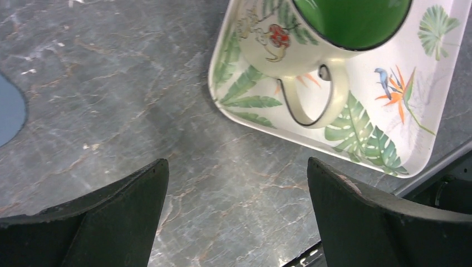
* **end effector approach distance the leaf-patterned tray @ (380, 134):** 11.1cm
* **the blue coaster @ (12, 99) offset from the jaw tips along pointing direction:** 6.5cm
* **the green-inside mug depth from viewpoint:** 15.6cm
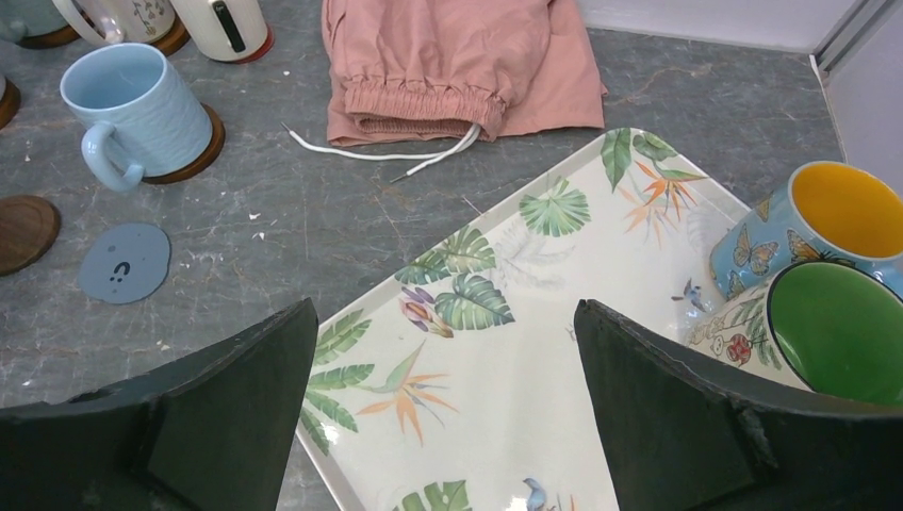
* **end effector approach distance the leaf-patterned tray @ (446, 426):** 4.3cm
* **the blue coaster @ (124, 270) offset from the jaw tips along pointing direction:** 17.7cm
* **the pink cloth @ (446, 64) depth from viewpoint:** 47.2cm
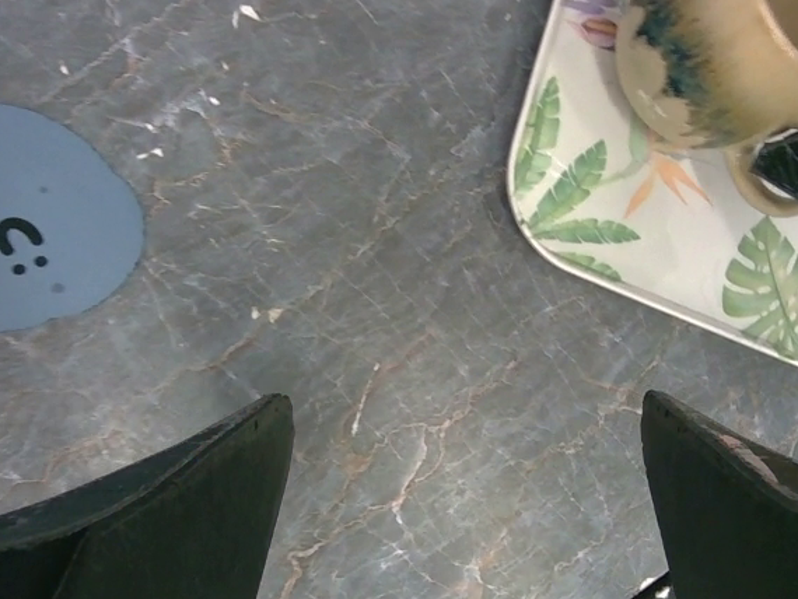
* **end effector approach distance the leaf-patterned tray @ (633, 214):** 16.8cm
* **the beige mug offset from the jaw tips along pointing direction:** 15.5cm
